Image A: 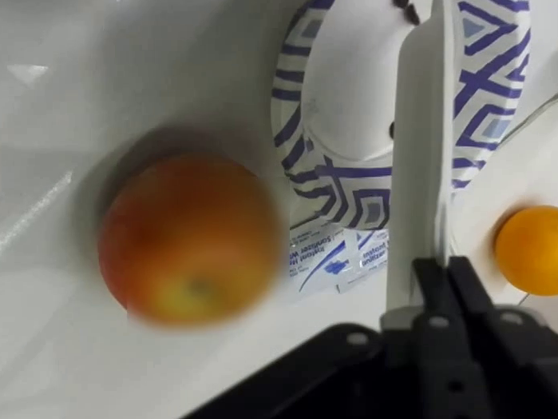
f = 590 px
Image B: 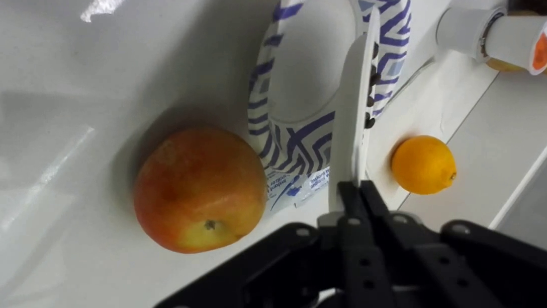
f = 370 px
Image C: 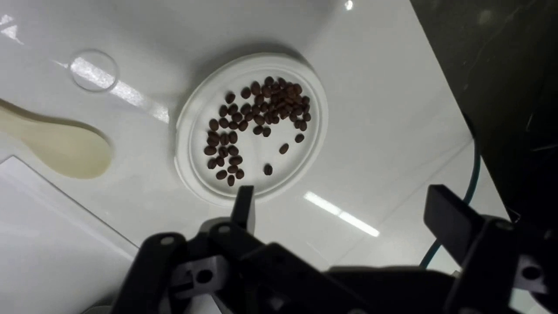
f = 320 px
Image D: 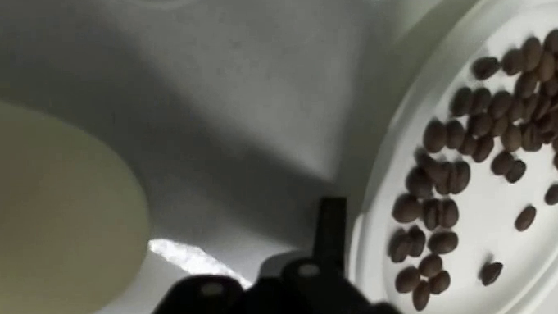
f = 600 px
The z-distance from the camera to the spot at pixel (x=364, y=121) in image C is 36.6 cm.
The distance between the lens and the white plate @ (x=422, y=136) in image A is 16.9 cm.
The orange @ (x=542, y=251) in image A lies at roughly 38.9 cm from the camera.
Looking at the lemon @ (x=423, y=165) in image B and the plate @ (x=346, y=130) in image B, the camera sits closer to the plate.
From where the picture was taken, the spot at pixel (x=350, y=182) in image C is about 41.3 cm away.
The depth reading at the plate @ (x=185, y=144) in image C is 25.4 cm.
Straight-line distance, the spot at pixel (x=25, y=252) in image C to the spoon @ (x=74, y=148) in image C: 9.9 cm.
